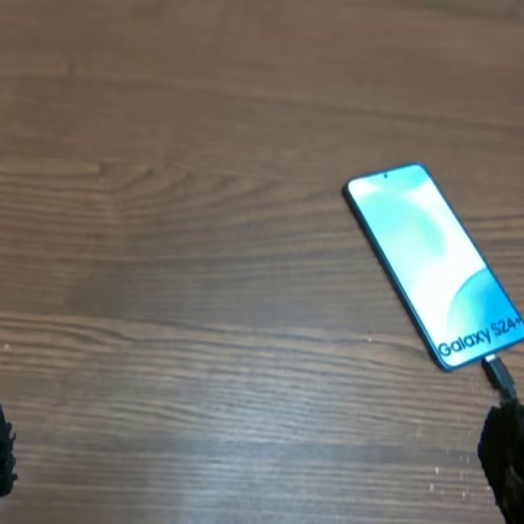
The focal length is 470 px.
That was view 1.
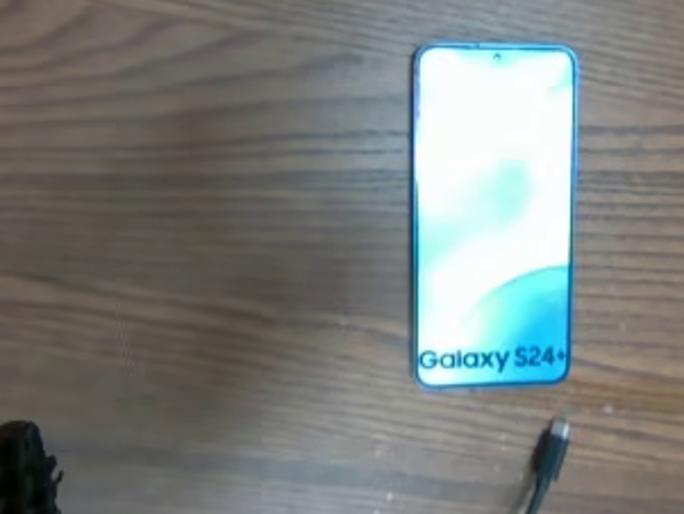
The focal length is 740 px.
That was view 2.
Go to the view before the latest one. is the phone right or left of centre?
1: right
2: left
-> 1
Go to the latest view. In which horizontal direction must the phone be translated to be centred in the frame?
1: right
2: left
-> 2
